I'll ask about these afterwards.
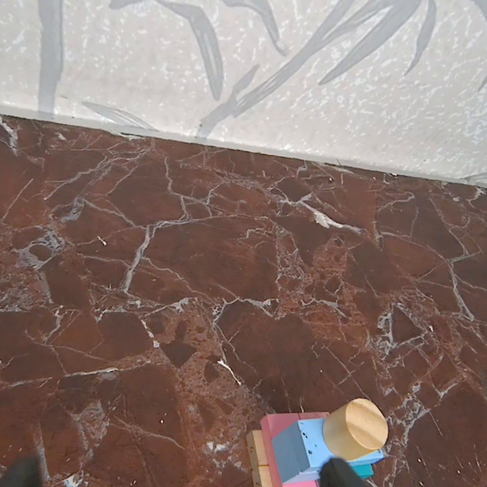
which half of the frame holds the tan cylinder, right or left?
right
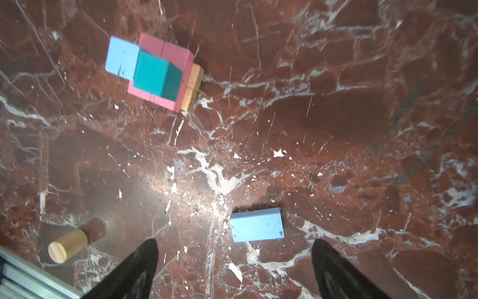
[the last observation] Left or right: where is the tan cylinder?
left
